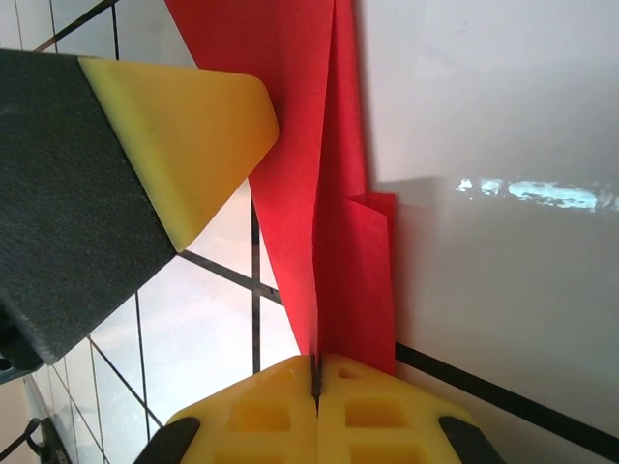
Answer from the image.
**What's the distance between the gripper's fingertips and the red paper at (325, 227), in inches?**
1.5

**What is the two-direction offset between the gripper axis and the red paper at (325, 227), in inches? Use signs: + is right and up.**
[0.1, 1.4]

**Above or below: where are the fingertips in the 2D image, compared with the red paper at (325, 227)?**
below

